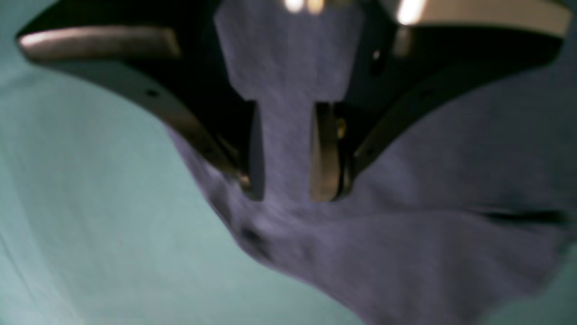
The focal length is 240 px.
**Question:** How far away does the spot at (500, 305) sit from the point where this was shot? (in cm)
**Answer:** Approx. 19.5 centimetres

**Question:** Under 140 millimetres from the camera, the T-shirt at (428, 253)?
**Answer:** No

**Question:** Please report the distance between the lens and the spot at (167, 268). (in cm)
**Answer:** Approx. 22.3 centimetres

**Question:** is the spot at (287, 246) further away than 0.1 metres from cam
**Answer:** Yes

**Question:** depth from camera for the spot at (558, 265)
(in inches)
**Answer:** Approx. 7.3 inches

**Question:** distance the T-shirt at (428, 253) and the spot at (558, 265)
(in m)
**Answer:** Approx. 0.106 metres

